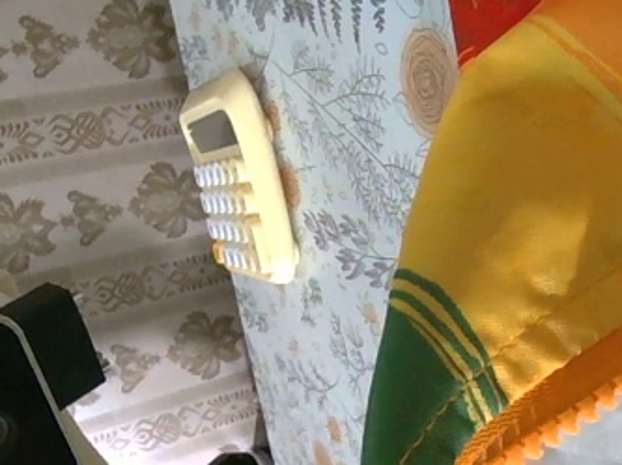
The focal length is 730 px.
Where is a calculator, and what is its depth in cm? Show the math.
Location: (236, 174)
Endpoints: (214, 80), (265, 280)
Size in pixels = sqrt((265 - 214)**2 + (280 - 80)**2) = 206 px
Physical size ~ 12.2 cm
Distance = focal length * physical size / size in pixels = 730 * 12.2 / 206 = 43.2 cm
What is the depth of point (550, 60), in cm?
11.3
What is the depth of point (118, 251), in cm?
64.6
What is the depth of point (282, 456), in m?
0.629
